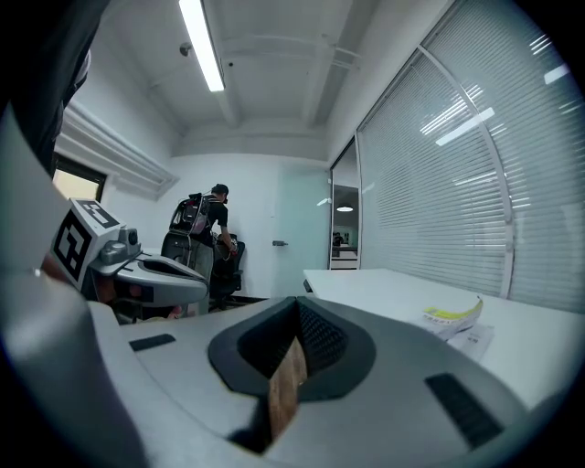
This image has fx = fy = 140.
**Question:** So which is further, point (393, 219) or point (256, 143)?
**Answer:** point (256, 143)

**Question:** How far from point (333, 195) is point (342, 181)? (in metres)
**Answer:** 0.38 m

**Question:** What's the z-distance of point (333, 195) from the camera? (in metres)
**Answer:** 2.14 m

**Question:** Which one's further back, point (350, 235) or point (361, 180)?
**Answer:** point (350, 235)

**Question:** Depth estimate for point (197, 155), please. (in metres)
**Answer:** 1.97 m

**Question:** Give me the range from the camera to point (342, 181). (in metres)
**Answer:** 2.27 m

